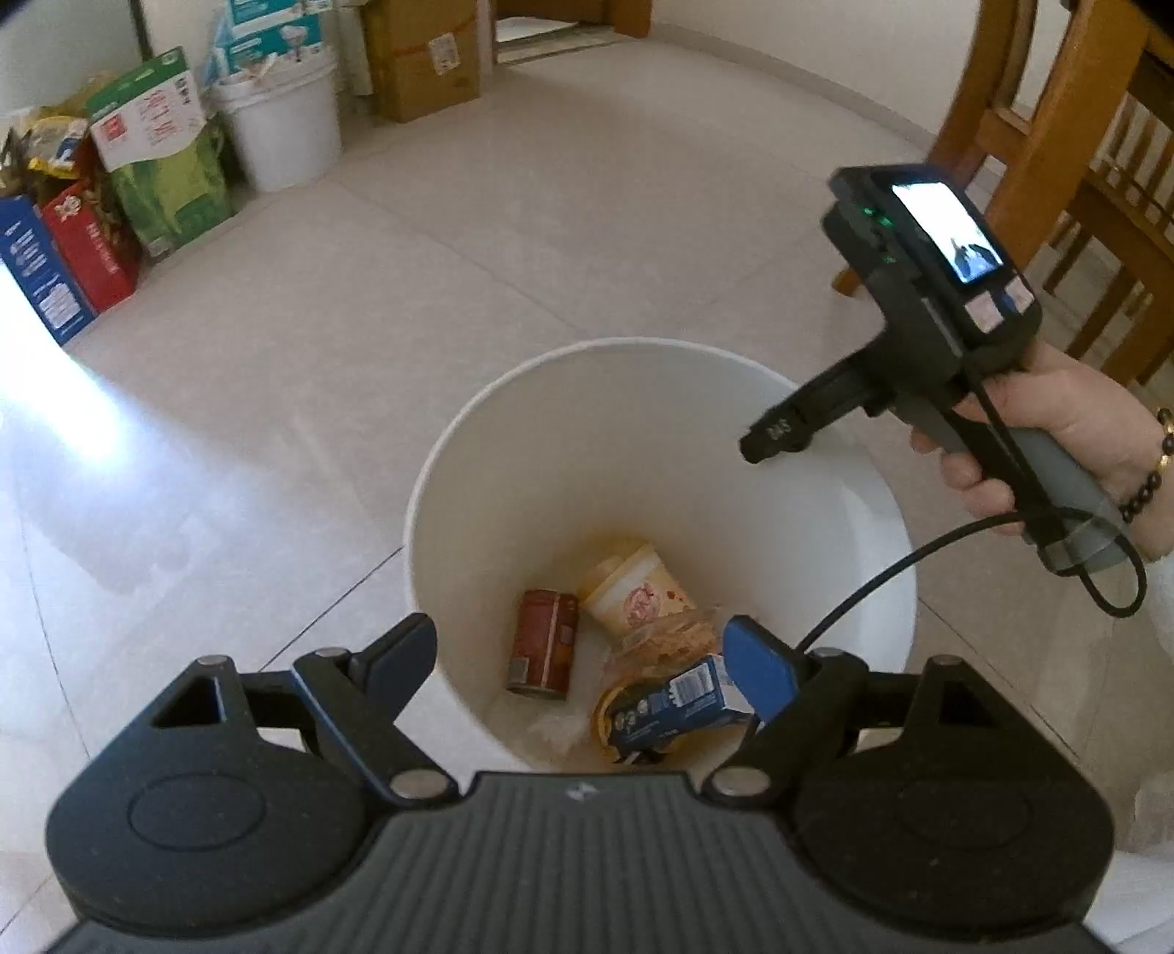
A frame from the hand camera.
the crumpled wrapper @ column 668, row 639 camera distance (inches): 15
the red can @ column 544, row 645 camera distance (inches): 16
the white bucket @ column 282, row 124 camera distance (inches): 28
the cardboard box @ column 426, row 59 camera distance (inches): 34
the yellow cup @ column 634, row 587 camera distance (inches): 16
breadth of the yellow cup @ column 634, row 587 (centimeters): 7
